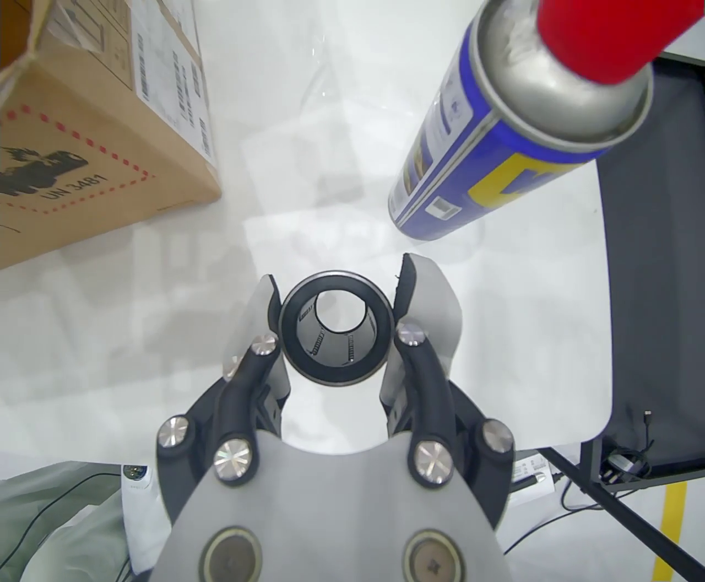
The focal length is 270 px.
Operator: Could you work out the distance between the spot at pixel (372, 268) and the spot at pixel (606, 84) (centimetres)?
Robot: 18cm
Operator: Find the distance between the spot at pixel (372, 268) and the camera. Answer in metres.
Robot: 0.23m
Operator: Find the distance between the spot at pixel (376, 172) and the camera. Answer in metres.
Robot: 0.24m
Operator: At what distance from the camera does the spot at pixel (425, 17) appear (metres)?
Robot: 0.24m
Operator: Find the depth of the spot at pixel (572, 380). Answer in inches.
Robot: 9in
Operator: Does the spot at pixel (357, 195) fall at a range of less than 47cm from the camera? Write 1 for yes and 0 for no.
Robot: 1
